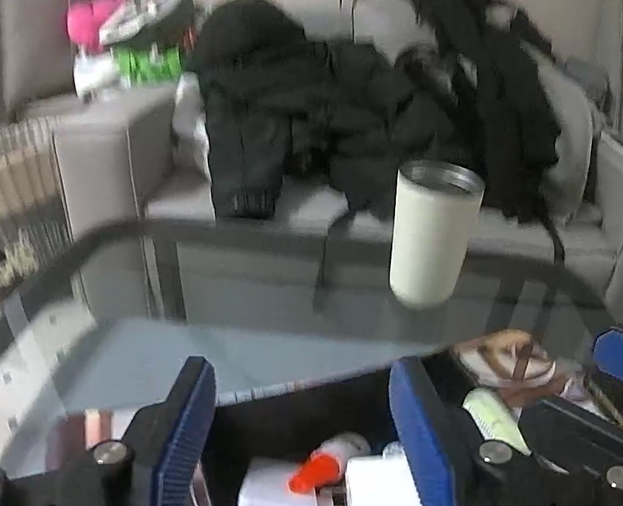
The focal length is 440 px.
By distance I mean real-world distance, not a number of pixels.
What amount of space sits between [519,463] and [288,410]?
0.650 ft

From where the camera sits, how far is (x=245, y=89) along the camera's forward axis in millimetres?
965

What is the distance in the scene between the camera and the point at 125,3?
3.655ft

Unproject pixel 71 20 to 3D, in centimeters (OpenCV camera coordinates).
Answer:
(-70.4, -68.7, 103.6)

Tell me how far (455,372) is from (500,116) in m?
0.644

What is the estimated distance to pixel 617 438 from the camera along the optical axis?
85mm

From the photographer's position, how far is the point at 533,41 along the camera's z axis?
112.4 centimetres

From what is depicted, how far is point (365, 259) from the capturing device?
1.740ft

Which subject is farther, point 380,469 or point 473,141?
point 473,141

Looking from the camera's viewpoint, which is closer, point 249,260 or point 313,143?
point 249,260

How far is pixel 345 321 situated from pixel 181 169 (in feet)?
2.286

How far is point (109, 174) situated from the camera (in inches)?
30.30

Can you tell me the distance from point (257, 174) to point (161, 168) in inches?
9.89

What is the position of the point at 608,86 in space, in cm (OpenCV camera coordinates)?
(93.8, -52.1, 109.3)

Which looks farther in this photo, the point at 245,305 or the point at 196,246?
the point at 196,246

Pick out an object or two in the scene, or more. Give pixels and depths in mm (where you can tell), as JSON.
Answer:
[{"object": "white charger block", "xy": [383, 494], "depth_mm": 216}, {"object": "orange-capped bottle", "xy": [329, 462], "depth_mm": 235}, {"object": "green-labelled bottle", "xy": [495, 419], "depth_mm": 220}, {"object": "white tumbler", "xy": [433, 235], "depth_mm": 398}, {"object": "glass bench", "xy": [235, 307]}]

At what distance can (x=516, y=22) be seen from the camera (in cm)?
107.9

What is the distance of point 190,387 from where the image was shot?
103mm
